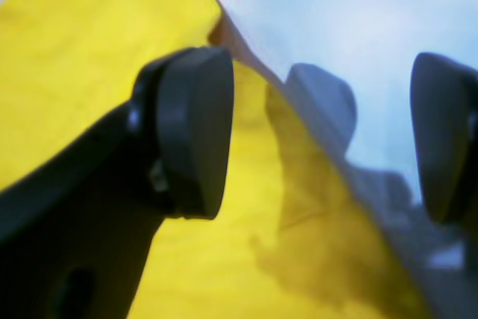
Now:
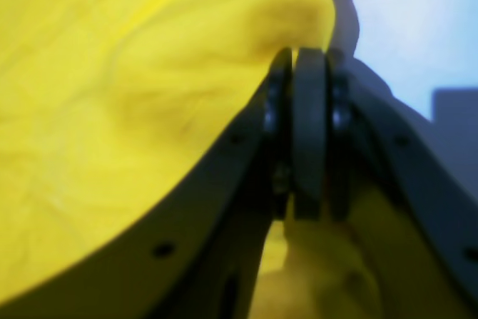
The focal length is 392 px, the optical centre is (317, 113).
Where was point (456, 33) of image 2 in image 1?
[360, 70]
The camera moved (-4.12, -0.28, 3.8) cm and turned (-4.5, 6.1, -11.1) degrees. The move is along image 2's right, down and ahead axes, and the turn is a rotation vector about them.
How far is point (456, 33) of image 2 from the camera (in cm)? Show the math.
In image 1: (360, 70)
Lens distortion: small
Corrected for the turn = (360, 70) rotated by (4.5, -6.1, 11.1) degrees = (329, 44)
Parallax in x = 329 - 456 = -127 px
Pixels from centre = 329 - 317 = 12 px
Depth = (focal length · move right - pixels from centre · move ahead) / parallax = (392 · (-4.12) - 12 · 3.8) / (-127) = (-1615.04 - 45.6) / (-127) = -1660.64 / (-127) = 13.1 cm
